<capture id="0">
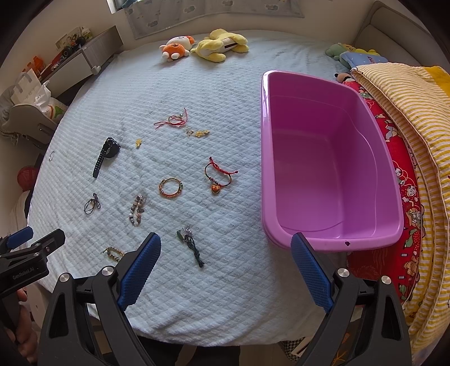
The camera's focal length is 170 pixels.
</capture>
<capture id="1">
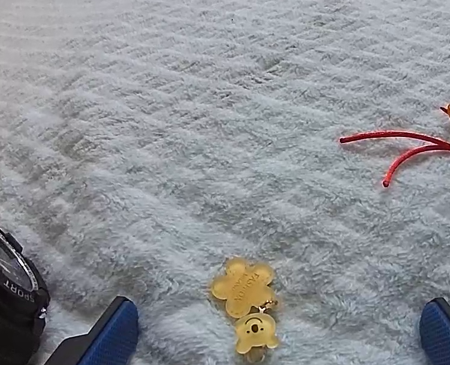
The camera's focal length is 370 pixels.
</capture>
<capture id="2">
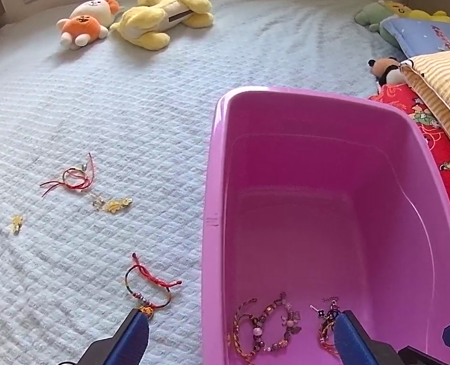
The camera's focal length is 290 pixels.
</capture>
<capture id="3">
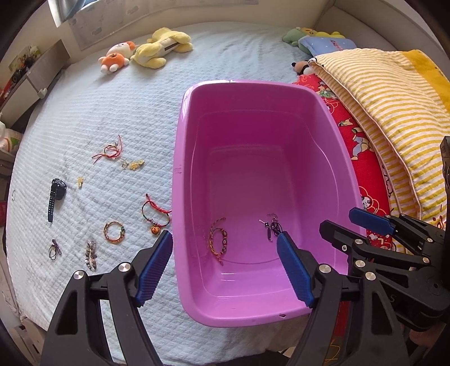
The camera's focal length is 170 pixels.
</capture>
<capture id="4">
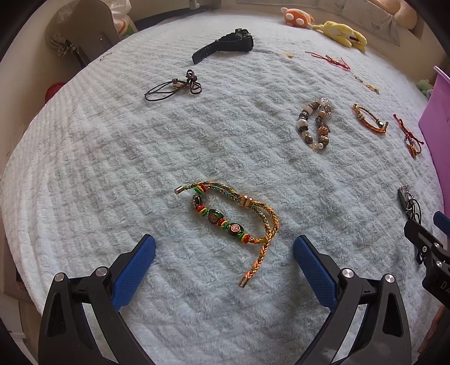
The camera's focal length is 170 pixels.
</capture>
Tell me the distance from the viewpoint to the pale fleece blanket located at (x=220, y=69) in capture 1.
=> 7.5in.
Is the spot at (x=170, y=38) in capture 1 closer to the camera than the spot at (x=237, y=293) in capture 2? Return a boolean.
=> True
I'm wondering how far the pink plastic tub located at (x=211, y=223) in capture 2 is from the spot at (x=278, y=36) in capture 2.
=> 26.7in.
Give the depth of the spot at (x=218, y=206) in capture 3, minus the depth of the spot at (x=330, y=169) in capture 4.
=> 9.7in.
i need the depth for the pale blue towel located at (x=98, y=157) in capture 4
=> 5.7in.
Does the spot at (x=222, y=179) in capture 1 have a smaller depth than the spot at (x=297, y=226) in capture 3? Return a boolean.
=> True
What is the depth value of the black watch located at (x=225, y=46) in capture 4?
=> 9.6in.
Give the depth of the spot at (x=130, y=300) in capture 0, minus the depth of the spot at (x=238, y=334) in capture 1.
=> -1.5in.
